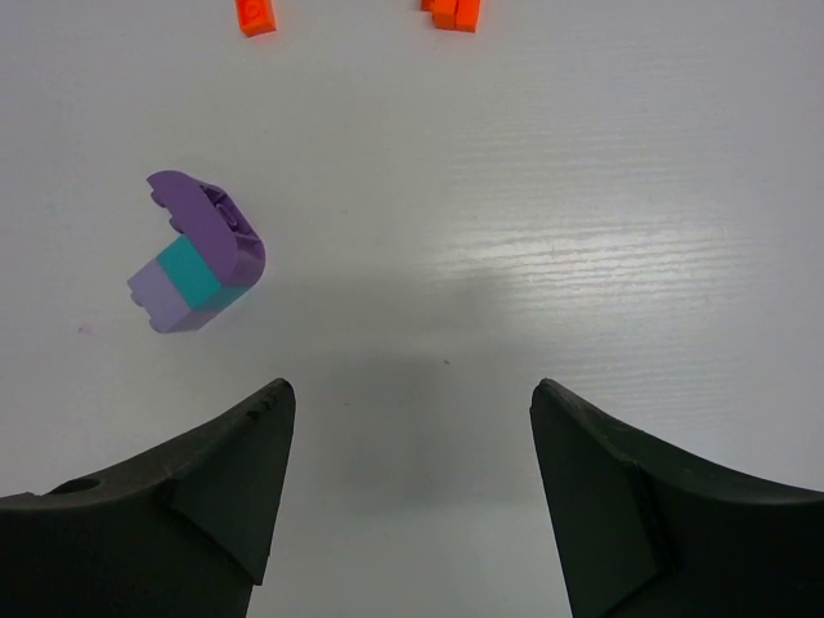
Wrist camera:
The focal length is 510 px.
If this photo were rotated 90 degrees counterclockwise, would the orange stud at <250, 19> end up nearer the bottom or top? Bottom
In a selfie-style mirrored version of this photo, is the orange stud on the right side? Yes
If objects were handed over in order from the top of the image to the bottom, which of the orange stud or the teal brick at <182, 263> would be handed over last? The teal brick
